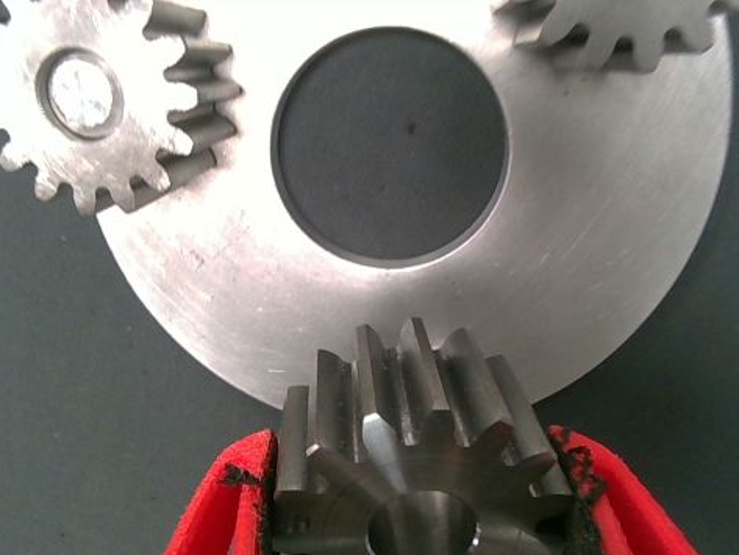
How much is the distance from the spot at 566,66 to the smaller gear near 413,522 (mm)?
=> 94mm
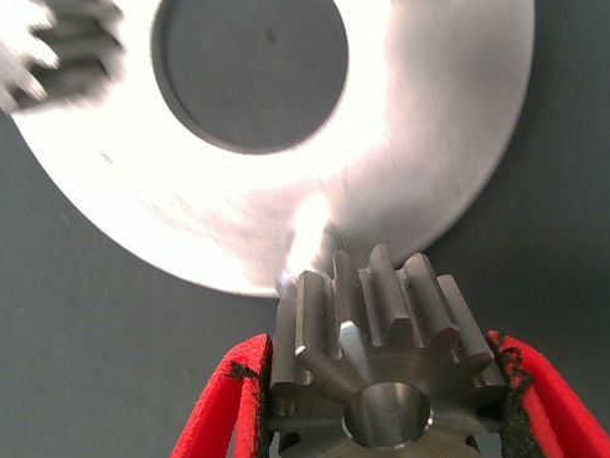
How much is the distance from the spot at 216,253 to the smaller gear near 382,387 (mm)?
=> 81mm
